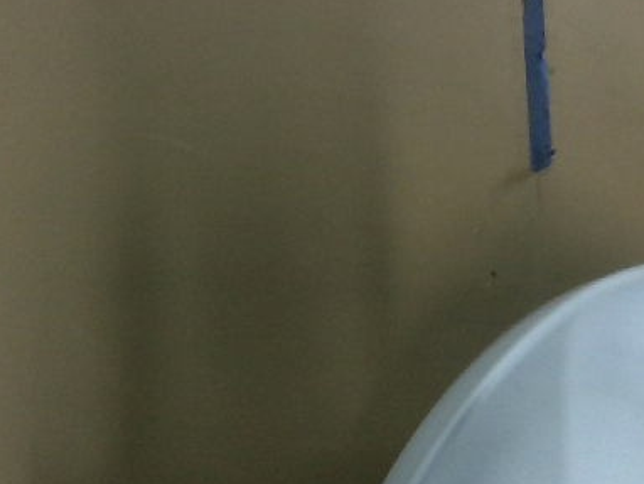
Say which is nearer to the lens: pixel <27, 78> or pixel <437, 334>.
Pixel <27, 78>
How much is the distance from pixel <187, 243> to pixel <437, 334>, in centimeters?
8.2 centimetres
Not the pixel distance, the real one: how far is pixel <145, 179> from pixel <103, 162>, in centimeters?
1.2 centimetres
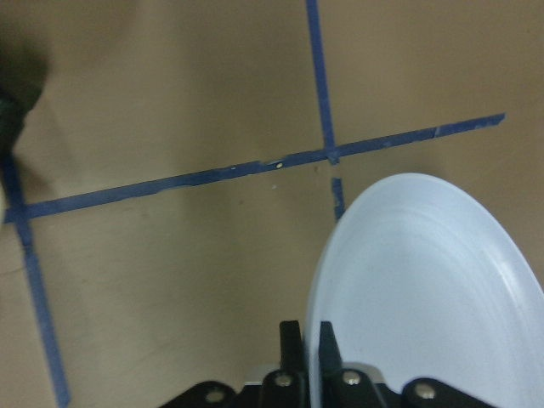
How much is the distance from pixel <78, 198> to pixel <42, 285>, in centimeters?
6.8 centimetres
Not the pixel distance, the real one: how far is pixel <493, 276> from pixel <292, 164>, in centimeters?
16.9 centimetres
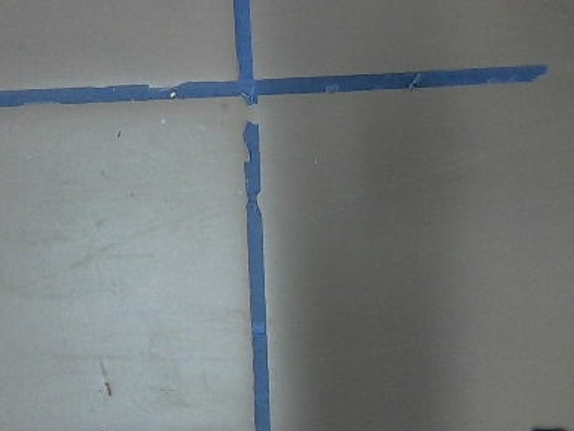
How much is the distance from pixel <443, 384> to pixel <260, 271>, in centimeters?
14.2 centimetres
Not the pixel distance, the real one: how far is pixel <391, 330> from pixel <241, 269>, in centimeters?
10.6 centimetres
